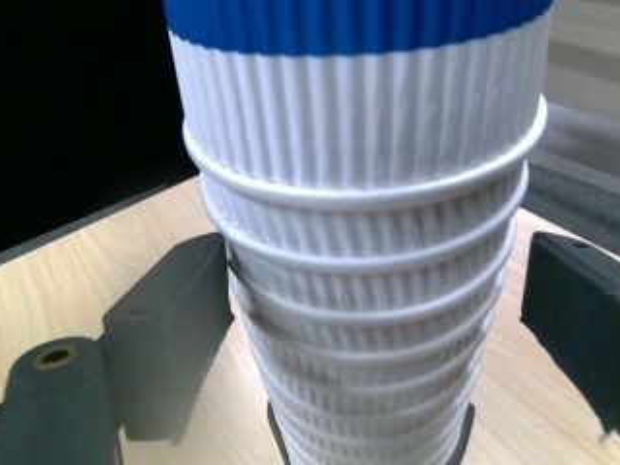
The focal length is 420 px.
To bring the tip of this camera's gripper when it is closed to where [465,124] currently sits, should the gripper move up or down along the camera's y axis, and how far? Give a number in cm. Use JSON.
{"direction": "up", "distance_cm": 2.0}

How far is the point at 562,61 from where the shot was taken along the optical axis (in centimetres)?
143.5

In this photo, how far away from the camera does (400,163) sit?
54 mm

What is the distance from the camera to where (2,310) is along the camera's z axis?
43.3cm

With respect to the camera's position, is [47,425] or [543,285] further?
[543,285]

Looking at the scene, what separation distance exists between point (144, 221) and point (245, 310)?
46.4cm

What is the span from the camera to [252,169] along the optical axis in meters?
0.06

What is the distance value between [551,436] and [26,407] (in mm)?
328

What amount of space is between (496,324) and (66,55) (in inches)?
31.06

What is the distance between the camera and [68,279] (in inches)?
17.89

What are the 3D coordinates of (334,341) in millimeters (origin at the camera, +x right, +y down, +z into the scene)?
(5, 20, 78)

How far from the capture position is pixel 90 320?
16.15 inches

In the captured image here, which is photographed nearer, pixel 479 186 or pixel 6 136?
pixel 479 186

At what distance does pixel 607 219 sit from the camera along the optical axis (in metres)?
1.33

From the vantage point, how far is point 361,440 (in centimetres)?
10.4

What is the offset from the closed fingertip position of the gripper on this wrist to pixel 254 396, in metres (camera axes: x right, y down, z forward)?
(-0.059, 0.121, 0.220)

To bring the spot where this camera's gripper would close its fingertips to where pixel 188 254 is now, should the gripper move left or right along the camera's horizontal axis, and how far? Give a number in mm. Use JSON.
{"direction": "left", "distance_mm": 40}

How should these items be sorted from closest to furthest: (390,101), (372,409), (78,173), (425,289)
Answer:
1. (390,101)
2. (425,289)
3. (372,409)
4. (78,173)

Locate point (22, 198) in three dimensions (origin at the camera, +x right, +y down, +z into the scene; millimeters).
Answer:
(-555, -66, 848)

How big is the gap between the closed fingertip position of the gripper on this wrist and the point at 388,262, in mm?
49

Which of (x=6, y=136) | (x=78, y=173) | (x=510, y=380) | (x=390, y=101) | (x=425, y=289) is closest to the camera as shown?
(x=390, y=101)

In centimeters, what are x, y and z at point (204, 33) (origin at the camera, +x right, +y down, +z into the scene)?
(-1.3, -2.4, 5.1)

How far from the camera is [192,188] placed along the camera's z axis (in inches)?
21.72

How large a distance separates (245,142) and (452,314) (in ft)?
0.16

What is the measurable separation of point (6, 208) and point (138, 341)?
96.2 centimetres

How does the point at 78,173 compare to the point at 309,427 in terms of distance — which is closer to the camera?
the point at 309,427
